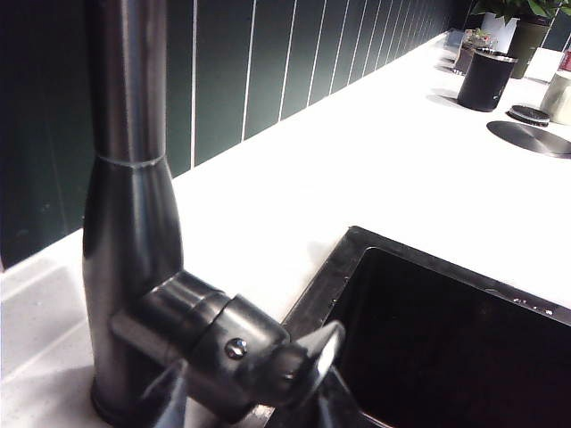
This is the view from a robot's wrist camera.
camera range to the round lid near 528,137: 73.1 centimetres.
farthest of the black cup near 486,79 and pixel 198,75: The black cup near 486,79.
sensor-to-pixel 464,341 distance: 36.7 centimetres.
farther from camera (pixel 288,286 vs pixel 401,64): Pixel 401,64.
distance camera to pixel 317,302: 29.8 centimetres.
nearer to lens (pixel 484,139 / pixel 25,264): Pixel 25,264.
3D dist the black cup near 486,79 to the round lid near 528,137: 15.9 centimetres.
